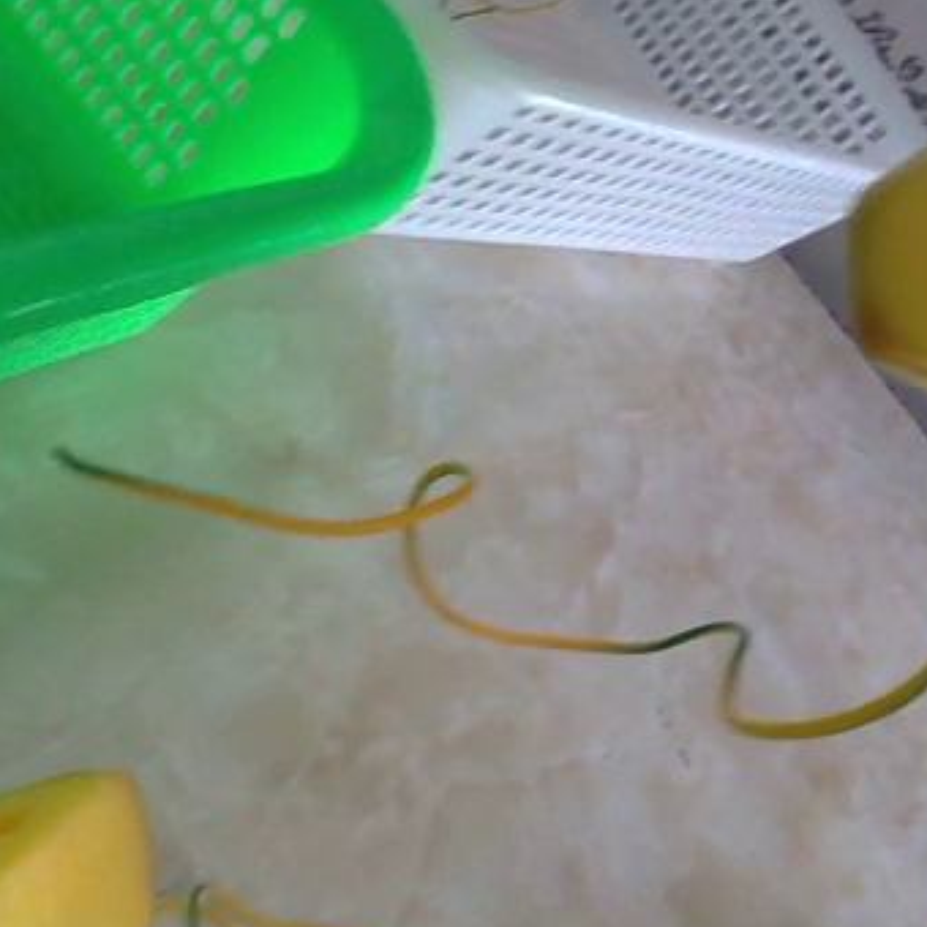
If a spotlight crossed the photo starting at the left edge, would it light the green plastic basket at (42, 61) after or before lighting the centre?
a. after
b. before
b
Say someone nudges the green plastic basket at (42, 61) straight toward the middle of the picture. Would it slide right or left?
a. right
b. left
a
